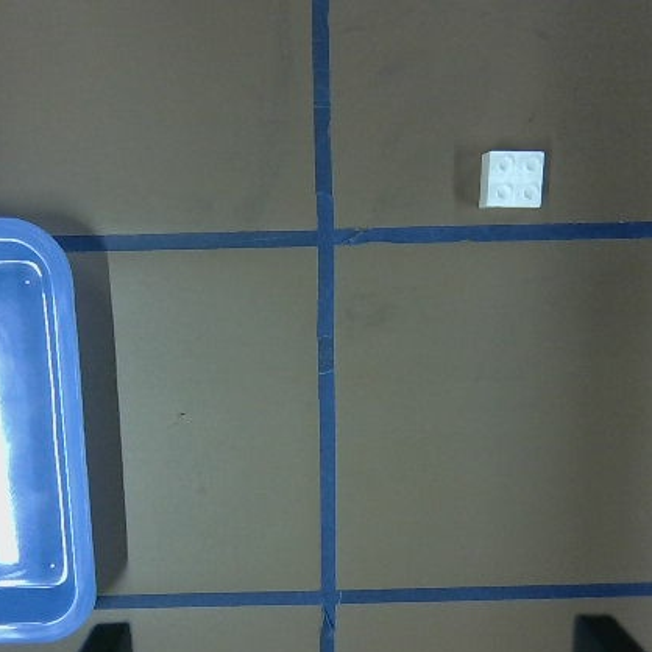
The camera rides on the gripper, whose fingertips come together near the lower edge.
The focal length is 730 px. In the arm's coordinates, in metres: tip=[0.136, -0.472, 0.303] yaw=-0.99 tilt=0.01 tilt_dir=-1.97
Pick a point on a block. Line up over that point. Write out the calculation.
Block: pixel (512, 180)
Spot straight below the gripper: (312, 407)
Gap right in the picture: about 0.118 m
Gap up in the picture: about 0.136 m
Picture right, in the arm's axes = (cos(yaw), sin(yaw)) = (cos(-0.99), sin(-0.99)) = (0.549, -0.836)
Picture up, in the arm's axes = (-sin(yaw), cos(yaw)) = (0.836, 0.549)
Move = gap right * picture right + gap up * picture up = 0.118 * (0.549, -0.836) + 0.136 * (0.836, 0.549) = (0.178, -0.024) m
Goal = tip + move = (0.136, -0.472) + (0.178, -0.024) = (0.314, -0.496) m
Length of the move = sqrt(0.178^2 + (-0.024)^2) = 0.180 m
Lined up already (within 0.02 m)? 0.180 >= 0.02, so no
